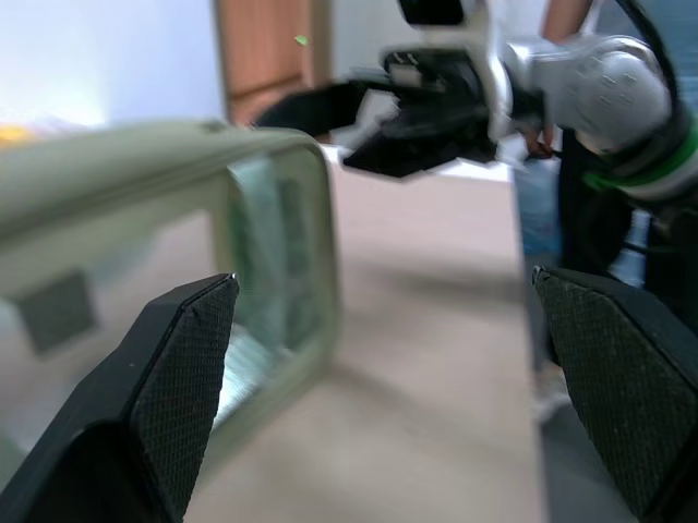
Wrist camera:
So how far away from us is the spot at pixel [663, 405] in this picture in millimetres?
60
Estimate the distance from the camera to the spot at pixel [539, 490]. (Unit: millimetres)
216
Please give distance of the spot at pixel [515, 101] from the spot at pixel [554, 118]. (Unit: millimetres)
31
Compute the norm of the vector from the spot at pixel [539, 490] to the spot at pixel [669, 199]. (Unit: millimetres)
214
